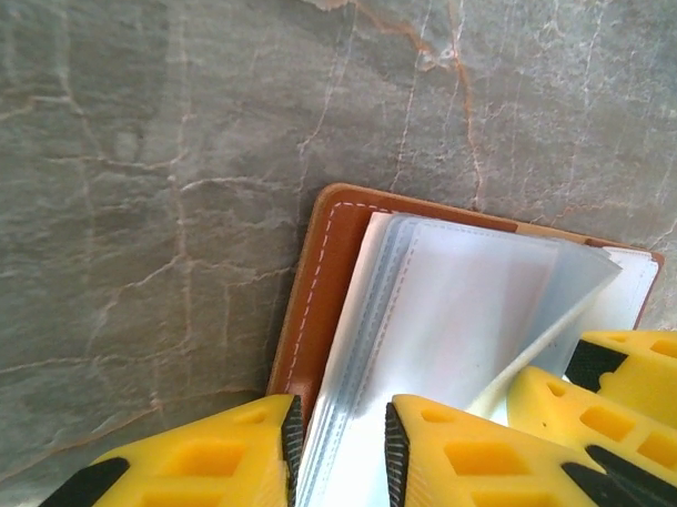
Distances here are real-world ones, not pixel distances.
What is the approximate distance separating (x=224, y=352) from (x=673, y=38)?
153 millimetres

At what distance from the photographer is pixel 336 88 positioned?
81 mm

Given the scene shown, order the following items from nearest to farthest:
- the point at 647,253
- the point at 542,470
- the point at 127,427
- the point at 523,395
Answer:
the point at 542,470 → the point at 127,427 → the point at 523,395 → the point at 647,253

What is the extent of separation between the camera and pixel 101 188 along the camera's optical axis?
0.222 feet

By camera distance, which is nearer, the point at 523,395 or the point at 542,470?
the point at 542,470

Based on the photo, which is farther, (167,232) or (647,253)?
(647,253)

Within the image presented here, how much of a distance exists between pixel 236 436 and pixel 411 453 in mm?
28

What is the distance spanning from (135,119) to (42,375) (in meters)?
0.046

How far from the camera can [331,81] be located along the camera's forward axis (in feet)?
0.263

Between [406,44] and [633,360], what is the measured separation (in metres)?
0.118

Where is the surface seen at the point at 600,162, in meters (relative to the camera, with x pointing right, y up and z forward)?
(0.080, 0.028, 0.132)

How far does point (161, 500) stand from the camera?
58mm

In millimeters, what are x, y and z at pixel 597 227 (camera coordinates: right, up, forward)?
(86, 8, 144)

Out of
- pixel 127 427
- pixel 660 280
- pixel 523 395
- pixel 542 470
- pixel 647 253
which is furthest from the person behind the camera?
pixel 660 280

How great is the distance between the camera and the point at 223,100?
72 millimetres

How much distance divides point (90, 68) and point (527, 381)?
12.7 centimetres

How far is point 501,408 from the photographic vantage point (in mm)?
136

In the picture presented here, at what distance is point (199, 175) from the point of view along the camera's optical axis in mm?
74

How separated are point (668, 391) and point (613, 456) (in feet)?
0.154

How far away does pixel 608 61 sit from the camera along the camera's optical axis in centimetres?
11.7

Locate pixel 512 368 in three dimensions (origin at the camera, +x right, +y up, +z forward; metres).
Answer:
(0.052, -0.034, 0.130)

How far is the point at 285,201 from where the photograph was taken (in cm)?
8.4

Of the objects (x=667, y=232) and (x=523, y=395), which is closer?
(x=523, y=395)
